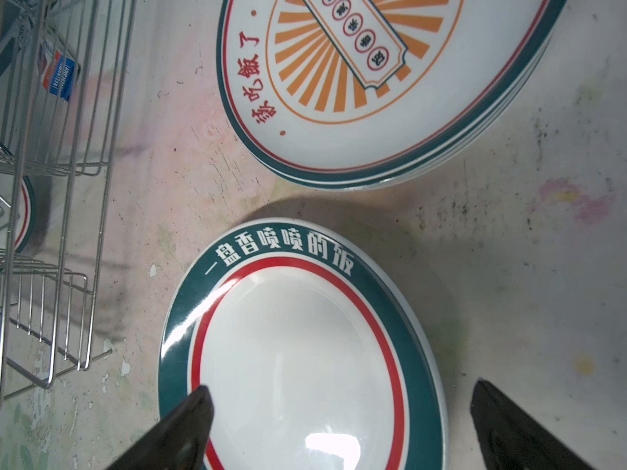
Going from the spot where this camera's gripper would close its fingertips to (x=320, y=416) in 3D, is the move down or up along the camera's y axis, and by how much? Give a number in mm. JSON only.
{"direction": "down", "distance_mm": 50}

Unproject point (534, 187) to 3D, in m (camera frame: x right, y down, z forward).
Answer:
(0.108, -0.022, 0.120)

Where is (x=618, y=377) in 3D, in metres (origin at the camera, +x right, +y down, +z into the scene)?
(0.130, 0.057, 0.097)

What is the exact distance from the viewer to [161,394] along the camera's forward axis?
199 mm

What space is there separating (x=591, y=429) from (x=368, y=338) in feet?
0.335

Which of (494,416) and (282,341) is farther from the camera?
(282,341)

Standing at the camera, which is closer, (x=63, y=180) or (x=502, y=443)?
(x=502, y=443)

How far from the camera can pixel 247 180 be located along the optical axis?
213 millimetres

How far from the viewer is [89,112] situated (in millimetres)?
348

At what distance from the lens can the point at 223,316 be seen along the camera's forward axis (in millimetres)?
192

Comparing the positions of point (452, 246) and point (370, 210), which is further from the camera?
point (370, 210)

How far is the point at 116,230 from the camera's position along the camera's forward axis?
29.7 centimetres

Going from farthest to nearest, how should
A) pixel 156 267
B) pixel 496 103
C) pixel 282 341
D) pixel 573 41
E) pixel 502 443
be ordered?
pixel 156 267 > pixel 282 341 > pixel 573 41 > pixel 496 103 > pixel 502 443

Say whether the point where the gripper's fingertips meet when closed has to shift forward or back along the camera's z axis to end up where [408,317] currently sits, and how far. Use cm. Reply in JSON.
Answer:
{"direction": "forward", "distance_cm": 2.5}

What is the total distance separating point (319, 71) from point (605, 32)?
13.5 centimetres

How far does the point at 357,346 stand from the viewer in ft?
0.491

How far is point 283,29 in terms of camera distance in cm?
16.8

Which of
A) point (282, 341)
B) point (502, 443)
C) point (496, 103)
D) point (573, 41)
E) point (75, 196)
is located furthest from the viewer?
point (75, 196)

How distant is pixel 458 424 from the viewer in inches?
4.92

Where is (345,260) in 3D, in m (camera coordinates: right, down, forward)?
(0.018, 0.013, 0.140)

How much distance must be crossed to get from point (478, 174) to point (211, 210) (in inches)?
7.71

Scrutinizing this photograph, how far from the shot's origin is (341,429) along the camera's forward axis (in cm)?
15.1

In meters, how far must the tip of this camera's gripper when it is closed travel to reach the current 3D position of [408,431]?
0.058

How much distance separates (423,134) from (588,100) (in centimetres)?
8.1

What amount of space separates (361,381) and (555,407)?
9.2cm

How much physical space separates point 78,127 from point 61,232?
119 millimetres

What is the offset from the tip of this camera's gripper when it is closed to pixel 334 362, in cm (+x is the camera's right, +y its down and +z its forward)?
(0.5, 2.0, 6.9)
